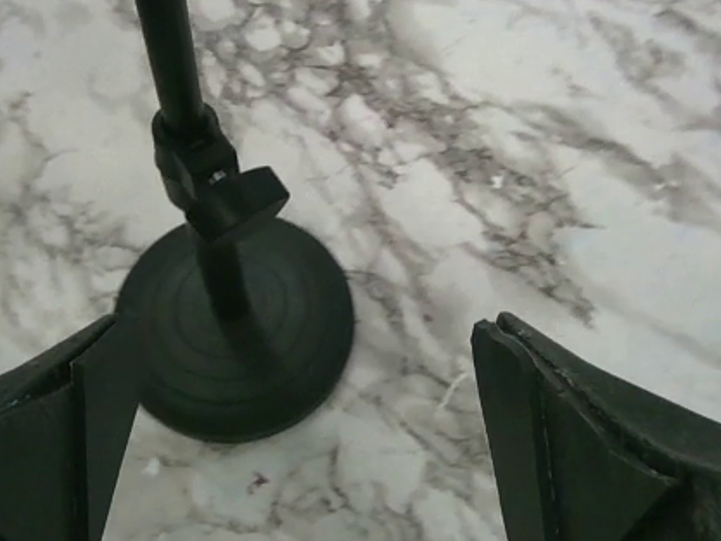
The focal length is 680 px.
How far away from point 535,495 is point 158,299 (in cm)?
23.8

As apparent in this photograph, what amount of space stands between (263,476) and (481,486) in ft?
0.301

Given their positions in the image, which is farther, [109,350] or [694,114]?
[694,114]

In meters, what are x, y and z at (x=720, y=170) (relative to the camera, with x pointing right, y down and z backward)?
(0.196, -0.055, -0.372)

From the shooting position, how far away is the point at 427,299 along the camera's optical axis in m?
0.330

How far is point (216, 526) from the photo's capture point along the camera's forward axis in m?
0.279

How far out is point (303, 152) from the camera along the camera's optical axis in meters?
0.371

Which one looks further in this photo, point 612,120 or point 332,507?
point 612,120

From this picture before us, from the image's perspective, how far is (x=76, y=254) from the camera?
1.109 feet

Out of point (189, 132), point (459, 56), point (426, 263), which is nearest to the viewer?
point (189, 132)

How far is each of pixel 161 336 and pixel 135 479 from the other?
6.2 cm

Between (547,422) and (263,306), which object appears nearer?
(547,422)

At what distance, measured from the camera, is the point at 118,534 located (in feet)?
0.907

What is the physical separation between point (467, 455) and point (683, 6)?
0.330 m

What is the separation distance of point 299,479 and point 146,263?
0.414 ft

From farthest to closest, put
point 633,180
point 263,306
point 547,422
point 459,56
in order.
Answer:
1. point 459,56
2. point 633,180
3. point 263,306
4. point 547,422

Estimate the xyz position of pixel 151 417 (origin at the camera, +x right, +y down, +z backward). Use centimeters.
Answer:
(-9.3, 6.5, -30.0)

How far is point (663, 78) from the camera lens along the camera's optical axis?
404 mm

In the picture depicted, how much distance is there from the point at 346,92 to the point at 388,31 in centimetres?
5.7

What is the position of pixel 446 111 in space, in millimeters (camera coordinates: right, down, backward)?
(49, -92, -388)

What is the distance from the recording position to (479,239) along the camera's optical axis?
13.68 inches

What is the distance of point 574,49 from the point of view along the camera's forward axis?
414mm

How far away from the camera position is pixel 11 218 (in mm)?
347
